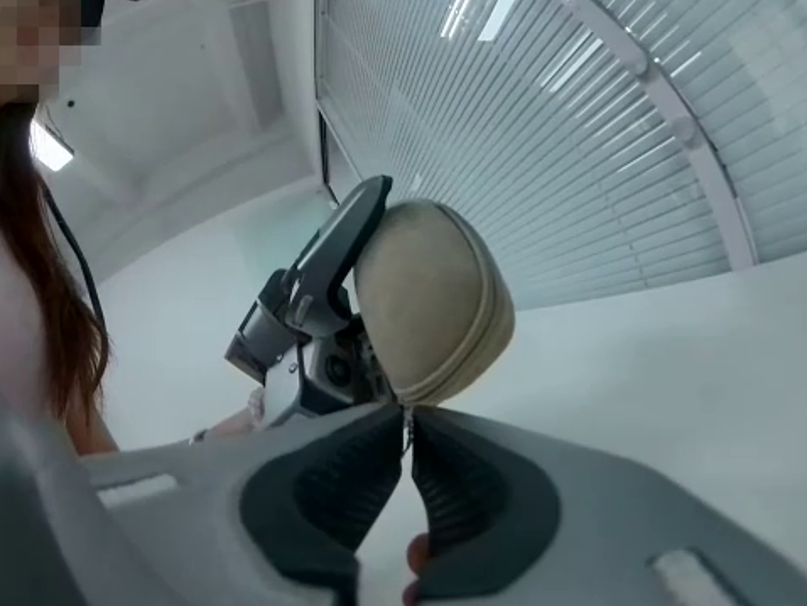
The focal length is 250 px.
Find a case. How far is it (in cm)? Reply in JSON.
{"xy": [433, 296], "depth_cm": 11.1}
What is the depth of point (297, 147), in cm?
245.7
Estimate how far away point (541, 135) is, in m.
0.406
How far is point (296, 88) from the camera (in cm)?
164.7
